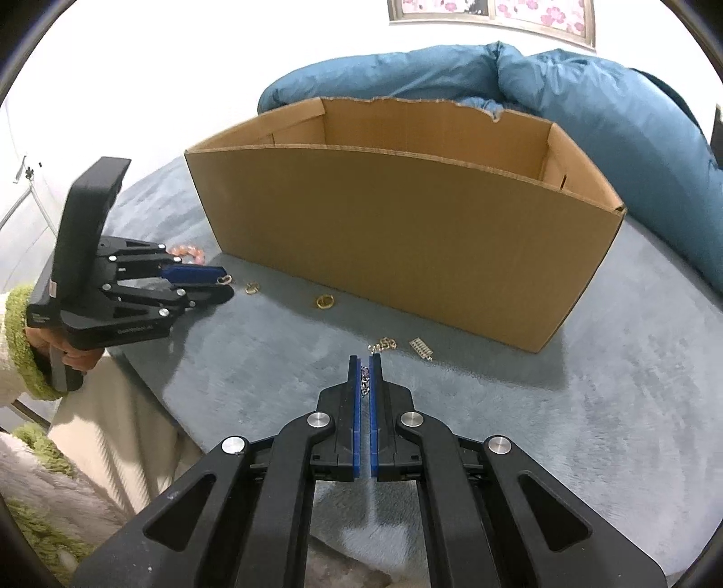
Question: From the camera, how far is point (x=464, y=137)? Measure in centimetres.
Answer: Approx. 26.9 centimetres

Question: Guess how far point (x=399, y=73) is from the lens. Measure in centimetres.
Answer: Approx. 52.2 centimetres

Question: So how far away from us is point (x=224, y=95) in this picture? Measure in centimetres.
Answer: Approx. 113.2 centimetres

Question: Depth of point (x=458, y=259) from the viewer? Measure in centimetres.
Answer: Approx. 13.8 centimetres

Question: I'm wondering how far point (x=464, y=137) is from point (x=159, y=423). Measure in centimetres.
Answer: Approx. 39.8 centimetres

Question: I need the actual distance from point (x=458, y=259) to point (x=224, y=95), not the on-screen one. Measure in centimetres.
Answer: Approx. 176.4 centimetres

